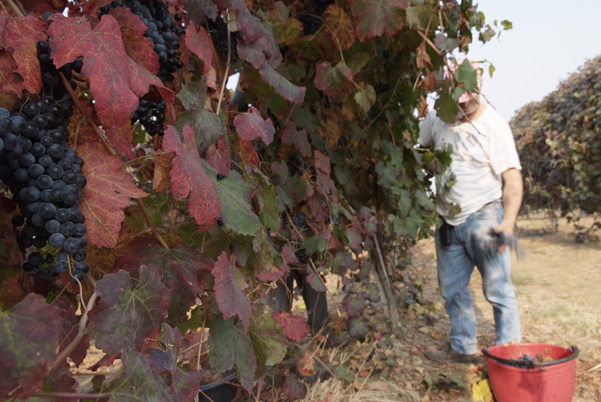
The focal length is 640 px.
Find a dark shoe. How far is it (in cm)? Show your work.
Position in the image: (452, 356)
Edge pixels: (424, 353), (483, 360)
Apparent size = sqrt((483 - 424)^2 + (360 - 353)^2) = 59 px
Real size ≈ 35.2 cm
Depth = focal length * real size / apparent size = 640 * 35.2 / 59 = 381.8 cm
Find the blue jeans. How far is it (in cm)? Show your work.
Position in the image: (491, 273)
Edge pixels: (471, 215), (475, 351)
Apparent size = sqrt((475 - 471)^2 + (351 - 215)^2) = 136 px
Real size ≈ 77.1 cm
Depth = focal length * real size / apparent size = 640 * 77.1 / 136 = 362.8 cm
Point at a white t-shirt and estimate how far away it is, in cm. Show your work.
Position in the image: (470, 161)
Edge pixels: (461, 223), (486, 106)
Apparent size = sqrt((486 - 461)^2 + (223 - 106)^2) = 120 px
Real size ≈ 67.2 cm
Depth = focal length * real size / apparent size = 640 * 67.2 / 120 = 358.4 cm
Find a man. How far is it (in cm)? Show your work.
Position in the image: (476, 220)
Edge pixels: (473, 64), (476, 361)
Apparent size = sqrt((476 - 473)^2 + (361 - 64)^2) = 297 px
Real size ≈ 166.6 cm
Depth = focal length * real size / apparent size = 640 * 166.6 / 297 = 359.0 cm
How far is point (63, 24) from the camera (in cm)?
159.5
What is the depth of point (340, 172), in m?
3.136
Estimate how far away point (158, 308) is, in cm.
162.3
